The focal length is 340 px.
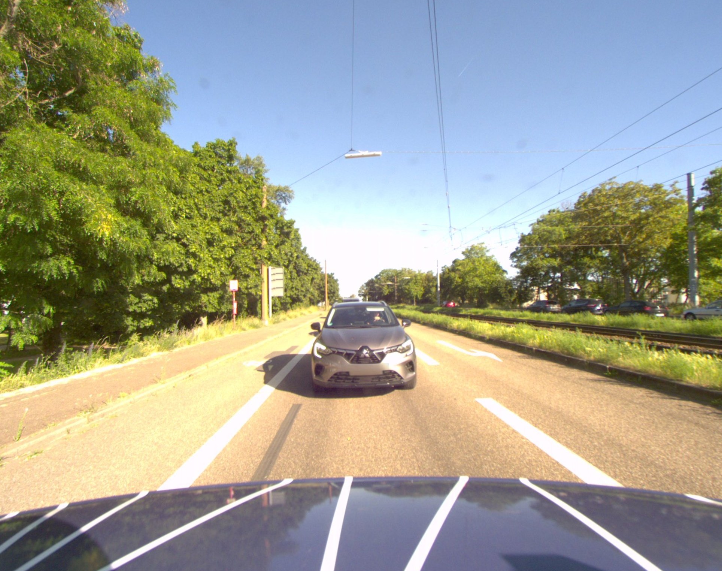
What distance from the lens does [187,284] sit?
11.9 metres

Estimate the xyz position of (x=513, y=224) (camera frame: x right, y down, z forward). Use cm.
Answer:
(1088, -427, 2510)

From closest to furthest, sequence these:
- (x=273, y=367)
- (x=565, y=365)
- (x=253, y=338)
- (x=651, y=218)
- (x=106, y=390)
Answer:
(x=106, y=390) → (x=565, y=365) → (x=273, y=367) → (x=253, y=338) → (x=651, y=218)

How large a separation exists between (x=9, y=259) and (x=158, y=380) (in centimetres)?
357

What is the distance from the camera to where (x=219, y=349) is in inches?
498

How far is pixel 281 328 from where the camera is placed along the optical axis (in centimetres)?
2256

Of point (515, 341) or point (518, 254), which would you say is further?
point (518, 254)

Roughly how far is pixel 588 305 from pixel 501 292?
115 ft

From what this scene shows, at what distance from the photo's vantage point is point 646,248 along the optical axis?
112 feet

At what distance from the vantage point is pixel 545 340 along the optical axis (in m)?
10.3

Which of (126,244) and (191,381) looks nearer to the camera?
(126,244)

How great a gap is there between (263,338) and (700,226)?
3604cm

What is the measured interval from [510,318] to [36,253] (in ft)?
91.1

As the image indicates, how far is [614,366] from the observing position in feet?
22.8

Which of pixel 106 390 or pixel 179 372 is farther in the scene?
pixel 179 372

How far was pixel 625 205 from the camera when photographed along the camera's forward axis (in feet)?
108

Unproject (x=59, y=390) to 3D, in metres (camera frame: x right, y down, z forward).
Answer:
(-6.24, 2.17, 6.70)

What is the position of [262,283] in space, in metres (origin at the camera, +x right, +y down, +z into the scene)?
(-6.96, -0.13, 23.72)

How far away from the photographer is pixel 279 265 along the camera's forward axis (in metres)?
33.2

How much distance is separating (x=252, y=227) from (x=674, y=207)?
125ft

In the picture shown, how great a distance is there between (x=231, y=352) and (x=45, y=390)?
5.37 meters

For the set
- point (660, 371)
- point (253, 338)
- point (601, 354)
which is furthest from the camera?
point (253, 338)

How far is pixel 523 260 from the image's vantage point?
44807 mm
